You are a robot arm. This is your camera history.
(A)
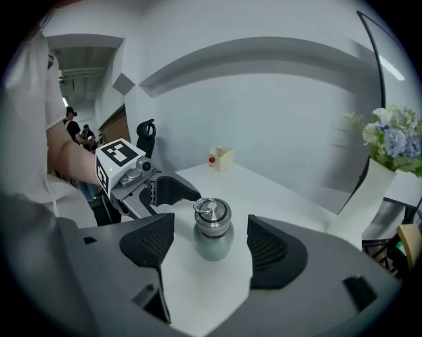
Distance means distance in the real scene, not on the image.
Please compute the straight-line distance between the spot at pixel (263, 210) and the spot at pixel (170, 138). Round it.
109 cm
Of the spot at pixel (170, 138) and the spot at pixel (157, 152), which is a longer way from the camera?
The spot at pixel (157, 152) is deeper.
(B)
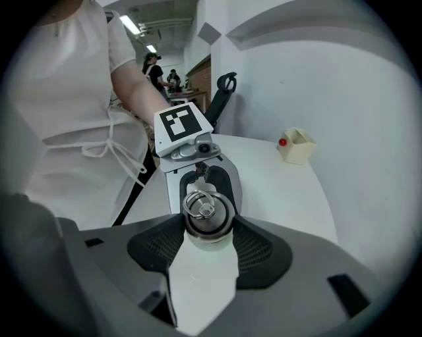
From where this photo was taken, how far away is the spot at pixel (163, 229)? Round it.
6 cm from the camera.
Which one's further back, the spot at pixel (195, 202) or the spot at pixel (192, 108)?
The spot at pixel (192, 108) is further.
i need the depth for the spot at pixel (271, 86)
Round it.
It's about 55 cm away.
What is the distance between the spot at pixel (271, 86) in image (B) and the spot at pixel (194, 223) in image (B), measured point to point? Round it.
Just about 93 cm.
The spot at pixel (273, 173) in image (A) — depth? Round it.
Maybe 67 cm.
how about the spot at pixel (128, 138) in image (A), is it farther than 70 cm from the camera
Yep
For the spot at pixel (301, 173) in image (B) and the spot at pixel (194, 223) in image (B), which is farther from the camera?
The spot at pixel (301, 173) in image (B), I'd say.
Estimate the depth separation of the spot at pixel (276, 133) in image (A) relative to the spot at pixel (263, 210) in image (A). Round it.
By about 27 cm.
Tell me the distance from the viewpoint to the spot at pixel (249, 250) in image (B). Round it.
The depth is 6 cm.
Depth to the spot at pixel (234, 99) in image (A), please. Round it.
I'd say 60 cm.
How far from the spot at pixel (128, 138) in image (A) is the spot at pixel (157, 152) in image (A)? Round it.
Around 117 cm, point to point.
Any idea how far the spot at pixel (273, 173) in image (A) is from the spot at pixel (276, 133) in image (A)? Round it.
Best guess: 29 cm.
